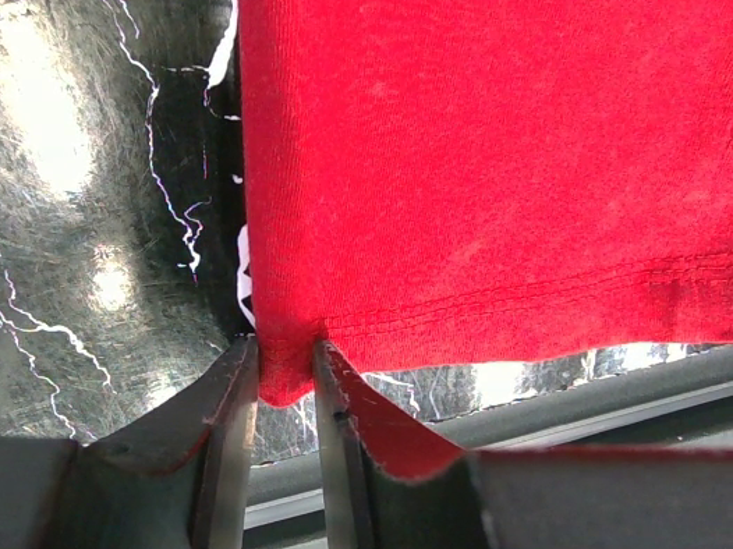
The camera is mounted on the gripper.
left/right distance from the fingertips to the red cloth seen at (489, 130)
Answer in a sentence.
The arm's lateral step to align the jaws with the red cloth is 4.9 cm to the right.
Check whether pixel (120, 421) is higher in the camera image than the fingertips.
No.
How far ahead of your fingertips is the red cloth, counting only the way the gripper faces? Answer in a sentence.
Depth-wise, along the approach, the red cloth lies in front of the fingers by 2.8 cm.
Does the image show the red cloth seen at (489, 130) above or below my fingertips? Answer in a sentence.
The red cloth seen at (489, 130) appears above the fingertips in the image.
